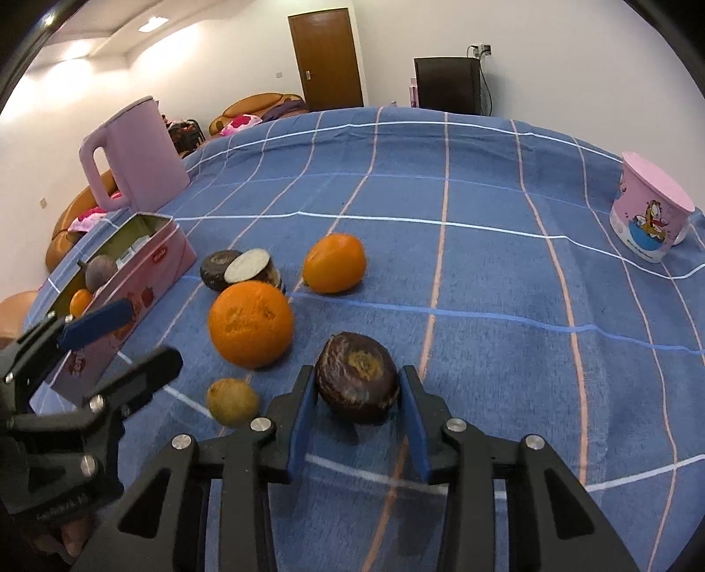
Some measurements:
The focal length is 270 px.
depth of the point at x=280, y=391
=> About 12.9 cm
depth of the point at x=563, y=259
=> About 15.4 cm
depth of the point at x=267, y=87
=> About 283.6 cm
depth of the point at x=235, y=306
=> About 12.3 cm
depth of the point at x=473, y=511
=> About 4.2 cm
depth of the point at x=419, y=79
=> About 142.2 cm
